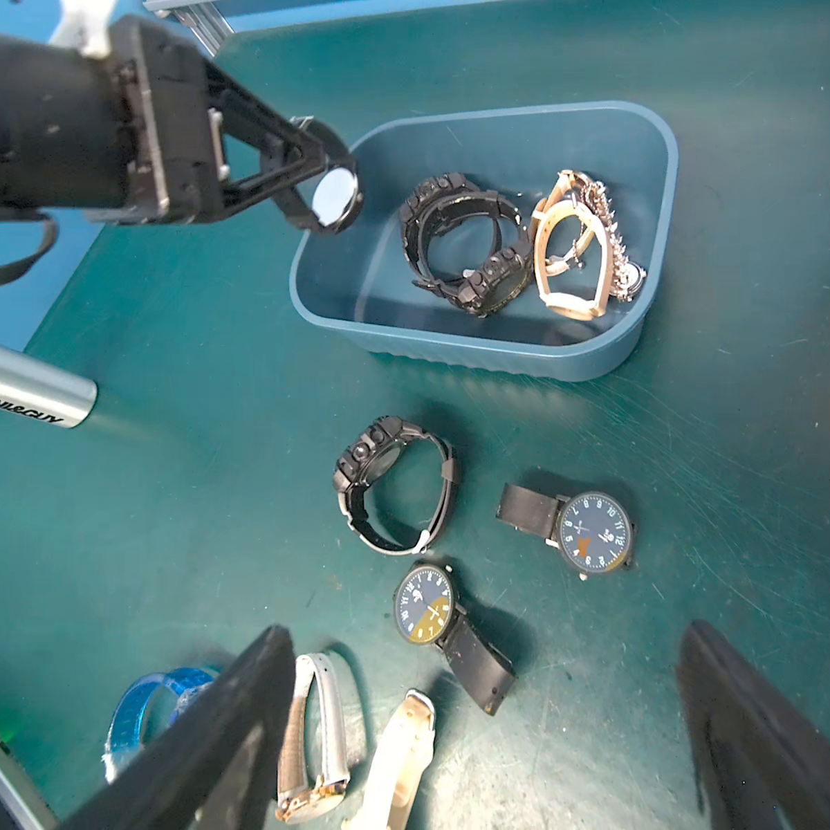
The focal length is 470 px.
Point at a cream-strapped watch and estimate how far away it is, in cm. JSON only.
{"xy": [402, 756], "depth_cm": 22.5}
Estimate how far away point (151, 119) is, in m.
0.18
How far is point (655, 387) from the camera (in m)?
0.28
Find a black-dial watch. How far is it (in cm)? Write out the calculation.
Pixel: (426, 609)
Edge pixels: (408, 573), (495, 712)
Size in pixels = √((495 − 408)² + (712 − 573)²) = 164 px
Real size ≈ 8.6 cm
Distance = focal length × real size / size in pixels = 470 × 8.6 / 164 = 24.6 cm
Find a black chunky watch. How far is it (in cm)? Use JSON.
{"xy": [371, 456], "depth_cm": 27.6}
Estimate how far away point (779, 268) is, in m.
0.29
